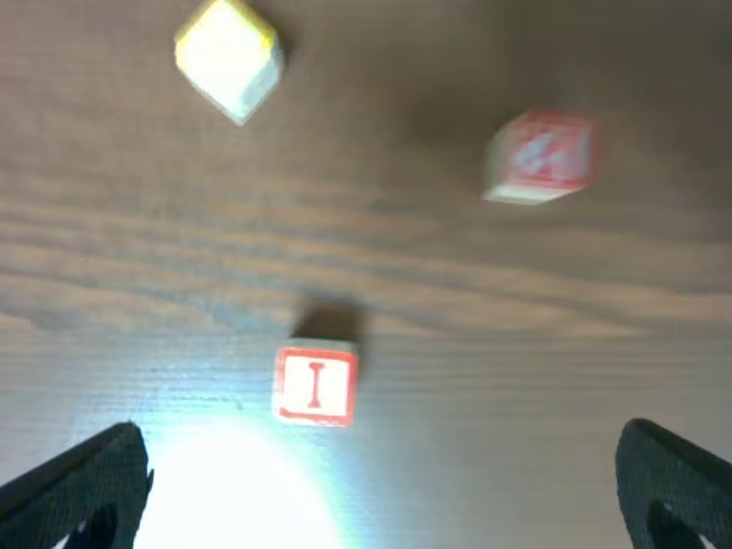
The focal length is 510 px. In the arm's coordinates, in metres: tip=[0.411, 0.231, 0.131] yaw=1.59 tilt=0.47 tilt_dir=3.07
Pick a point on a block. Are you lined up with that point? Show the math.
Block: pixel (318, 362)
Going straight down, the gripper lands at: (361, 362)
Error right in the image ~ -0.018 m
Error up in the image ~ 0.003 m
Image right, in the arm's axes = (cos(yaw), sin(yaw)) = (cos(1.59), sin(1.59)) = (-0.019, 1.000)
Image up, in the arm's axes = (-sin(yaw), cos(yaw)) = (-1.000, -0.019)
Move = error right * image right + error up * image up = -0.018 * (-0.019, 1.000) + 0.003 * (-1.000, -0.019) = (-0.003, -0.018) m
New position = tip + move = (0.411, 0.231) + (-0.003, -0.018) = (0.408, 0.213) m
Length of the move = sqrt((-0.003)**2 + (-0.018)**2) = 0.018 m
Lined up (within 0.02 m)? 0.018 < 0.02, so yes
